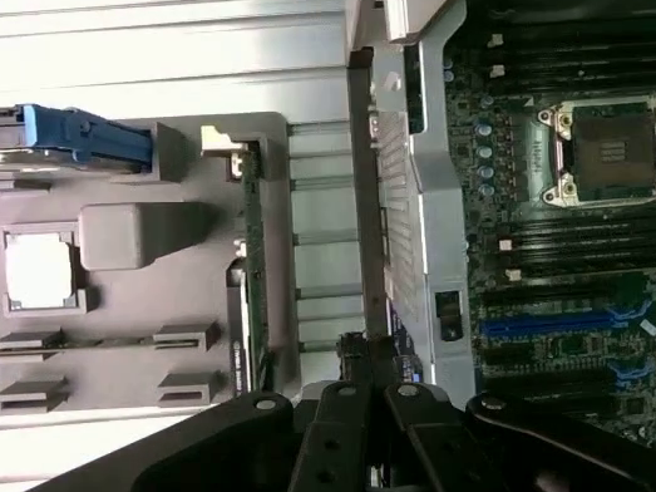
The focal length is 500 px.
[request] Would you mind estimating how wide the processor chip at (x=612, y=146) is?
[reply] Something like 5.8 cm.
[request] distance from camera to the processor chip at (x=612, y=146)?
[reply] Roughly 34.1 cm.
